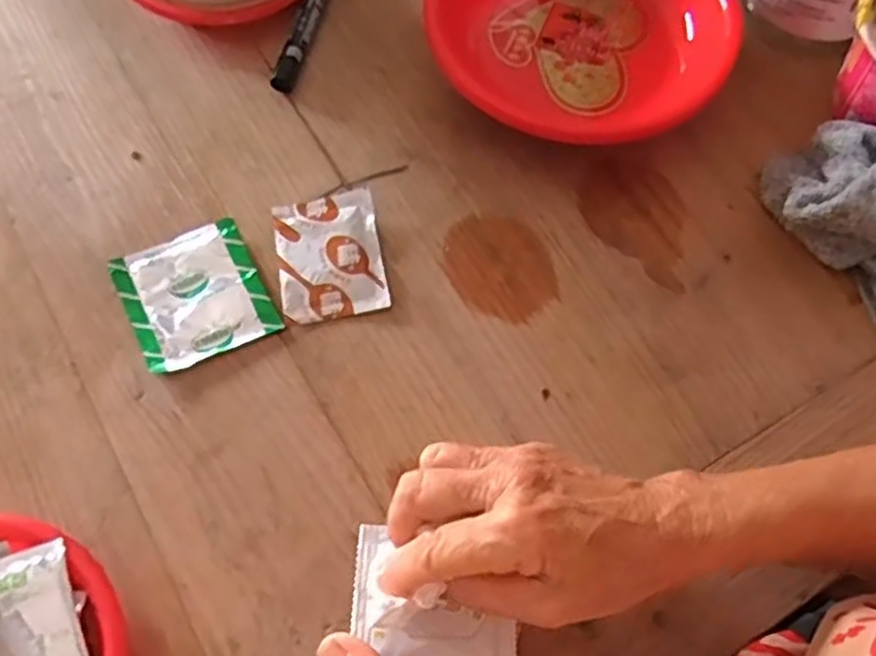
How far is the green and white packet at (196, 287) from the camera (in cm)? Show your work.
Opposite edges: (128, 322), (258, 269)
True span ~ 7.9 cm
Span in the image = sqrt((258 - 128)**2 + (322 - 269)**2) = 140 px
Focal length ~ 750 px
Depth = focal length * true span / span in the image = 750 * 7.9 / 140 = 42.3 cm
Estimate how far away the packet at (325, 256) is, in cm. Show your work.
Opposite edges: (318, 198), (341, 319)
True span ~ 7.2 cm
Span in the image = sqrt((341 - 318)**2 + (319 - 198)**2) = 123 px
Depth = focal length * true span / span in the image = 750 * 7.2 / 123 = 43.9 cm
